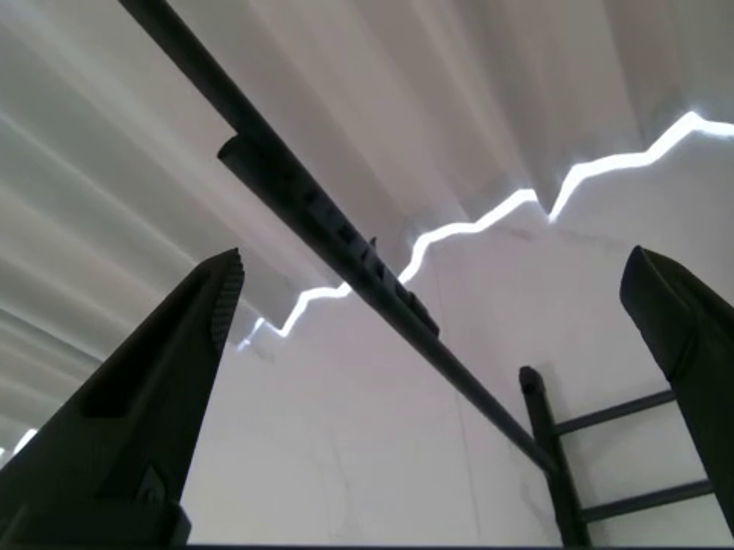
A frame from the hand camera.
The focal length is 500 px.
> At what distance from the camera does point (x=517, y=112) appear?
100.8 cm.
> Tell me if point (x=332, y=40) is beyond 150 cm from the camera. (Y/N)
N.
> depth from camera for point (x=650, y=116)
101.2 cm.
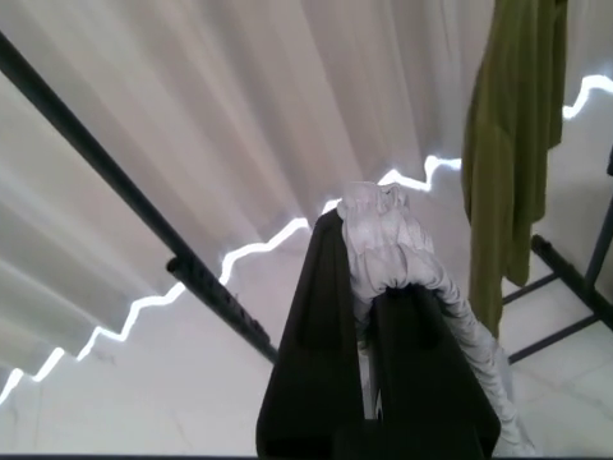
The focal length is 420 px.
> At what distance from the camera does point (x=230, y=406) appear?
115.3 cm.
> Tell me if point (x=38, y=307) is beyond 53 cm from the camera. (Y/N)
Y.
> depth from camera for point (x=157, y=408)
122.2 cm.
